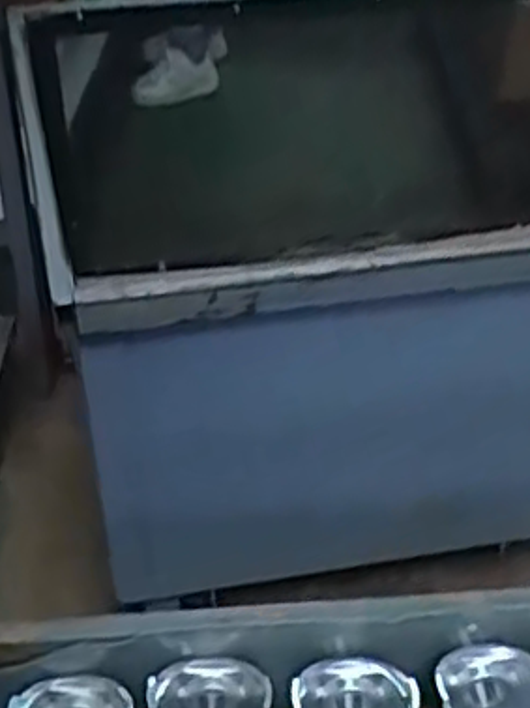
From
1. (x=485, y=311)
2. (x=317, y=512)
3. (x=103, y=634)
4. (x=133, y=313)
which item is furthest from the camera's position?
(x=317, y=512)

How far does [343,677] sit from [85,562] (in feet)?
2.85

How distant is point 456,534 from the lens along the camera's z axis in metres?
1.45

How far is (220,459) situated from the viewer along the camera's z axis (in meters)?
1.21

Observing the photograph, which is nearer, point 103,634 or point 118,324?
point 103,634

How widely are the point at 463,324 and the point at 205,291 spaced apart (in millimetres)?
294

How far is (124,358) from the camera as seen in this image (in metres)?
1.09

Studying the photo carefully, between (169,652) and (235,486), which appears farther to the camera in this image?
(235,486)

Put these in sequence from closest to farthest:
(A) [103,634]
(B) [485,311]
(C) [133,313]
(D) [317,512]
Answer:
(A) [103,634]
(C) [133,313]
(B) [485,311]
(D) [317,512]

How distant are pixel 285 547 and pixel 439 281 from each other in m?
0.44

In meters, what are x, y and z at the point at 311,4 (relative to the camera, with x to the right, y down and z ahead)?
(0.075, -0.563, 1.808)

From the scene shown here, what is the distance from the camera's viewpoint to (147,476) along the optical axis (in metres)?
1.21

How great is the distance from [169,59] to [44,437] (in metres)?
1.15

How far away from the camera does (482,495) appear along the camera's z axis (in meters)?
1.39

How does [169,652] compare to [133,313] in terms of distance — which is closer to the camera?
[169,652]

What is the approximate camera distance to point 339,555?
1418 mm

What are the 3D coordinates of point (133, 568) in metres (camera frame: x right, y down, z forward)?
(-0.165, 0.268, 1.298)

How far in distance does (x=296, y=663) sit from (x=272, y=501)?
20.70 inches

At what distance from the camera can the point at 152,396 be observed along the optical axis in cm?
113.4

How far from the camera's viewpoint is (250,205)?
148.0cm

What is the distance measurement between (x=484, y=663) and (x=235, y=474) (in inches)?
21.24

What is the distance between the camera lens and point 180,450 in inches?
47.11

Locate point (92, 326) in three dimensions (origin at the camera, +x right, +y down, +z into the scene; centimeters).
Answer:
(-17.0, -2.6, 104.8)
